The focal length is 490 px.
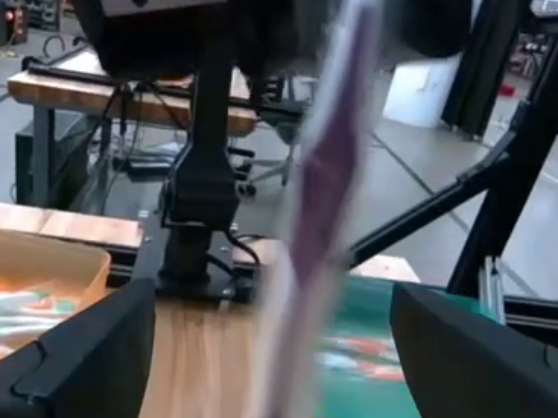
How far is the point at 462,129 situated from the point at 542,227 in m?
1.606

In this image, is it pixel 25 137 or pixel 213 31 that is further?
pixel 25 137

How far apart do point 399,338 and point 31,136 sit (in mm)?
2217

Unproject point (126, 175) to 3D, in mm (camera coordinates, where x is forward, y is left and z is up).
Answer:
(2745, 868, 190)

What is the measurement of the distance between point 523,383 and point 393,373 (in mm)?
500

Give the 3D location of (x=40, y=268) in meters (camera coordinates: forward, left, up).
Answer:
(0.555, 0.282, -0.070)

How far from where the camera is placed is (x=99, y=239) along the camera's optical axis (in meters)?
0.680

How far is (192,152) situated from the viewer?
56.0cm

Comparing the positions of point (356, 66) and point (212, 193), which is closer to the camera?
point (356, 66)

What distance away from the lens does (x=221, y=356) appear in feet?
1.735

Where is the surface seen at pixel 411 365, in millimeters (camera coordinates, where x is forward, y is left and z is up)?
(99, -26, -31)

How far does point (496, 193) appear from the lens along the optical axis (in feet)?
1.985

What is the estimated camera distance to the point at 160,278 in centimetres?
59.8

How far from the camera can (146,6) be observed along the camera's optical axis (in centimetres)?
17.6

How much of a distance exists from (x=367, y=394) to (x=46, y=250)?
389mm

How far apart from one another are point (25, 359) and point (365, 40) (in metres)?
0.091

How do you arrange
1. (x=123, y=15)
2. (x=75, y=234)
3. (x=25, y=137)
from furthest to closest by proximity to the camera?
(x=25, y=137) → (x=75, y=234) → (x=123, y=15)

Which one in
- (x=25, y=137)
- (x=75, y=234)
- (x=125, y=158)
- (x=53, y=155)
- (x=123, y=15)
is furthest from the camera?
(x=125, y=158)

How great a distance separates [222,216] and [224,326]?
130 mm

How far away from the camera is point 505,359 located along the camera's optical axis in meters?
0.073

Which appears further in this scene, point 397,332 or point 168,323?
point 168,323

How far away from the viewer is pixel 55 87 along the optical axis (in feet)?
4.827

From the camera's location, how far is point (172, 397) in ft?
1.509
